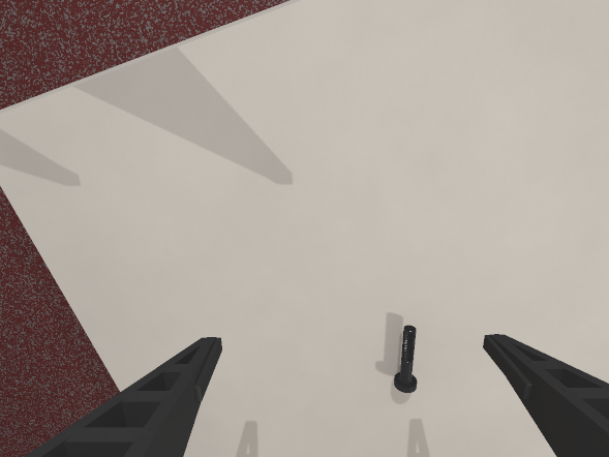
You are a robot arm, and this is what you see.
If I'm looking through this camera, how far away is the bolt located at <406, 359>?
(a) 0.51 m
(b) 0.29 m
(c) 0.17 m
(c)

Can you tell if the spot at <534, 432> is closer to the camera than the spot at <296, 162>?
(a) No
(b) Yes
(a)

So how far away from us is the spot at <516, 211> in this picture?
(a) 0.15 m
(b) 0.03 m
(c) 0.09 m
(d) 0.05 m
(a)

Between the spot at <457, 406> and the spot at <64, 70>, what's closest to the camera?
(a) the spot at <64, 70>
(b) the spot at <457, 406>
(b)

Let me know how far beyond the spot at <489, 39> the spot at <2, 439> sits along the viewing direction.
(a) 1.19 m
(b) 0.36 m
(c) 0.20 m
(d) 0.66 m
(a)

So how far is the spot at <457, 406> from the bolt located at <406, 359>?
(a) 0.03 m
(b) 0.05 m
(b)

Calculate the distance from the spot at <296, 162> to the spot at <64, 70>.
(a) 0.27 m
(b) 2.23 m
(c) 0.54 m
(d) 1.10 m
(d)

